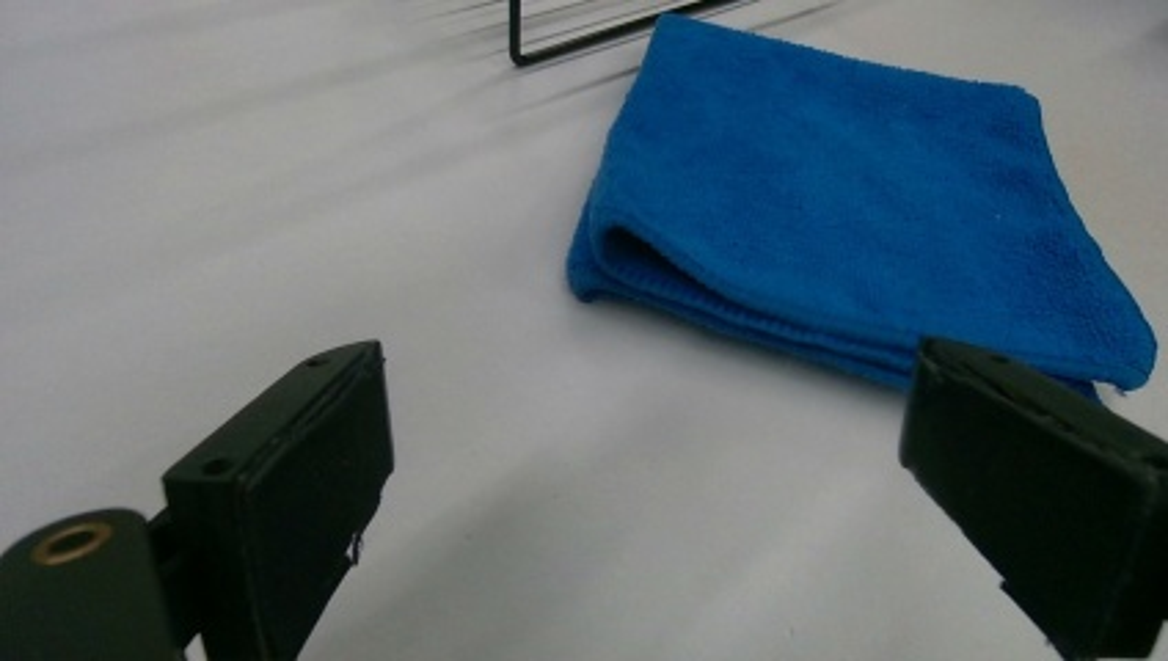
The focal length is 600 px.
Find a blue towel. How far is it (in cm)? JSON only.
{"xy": [830, 210], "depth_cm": 18.9}
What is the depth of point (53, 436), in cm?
13.3
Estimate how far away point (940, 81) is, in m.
0.241
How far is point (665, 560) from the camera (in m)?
0.132
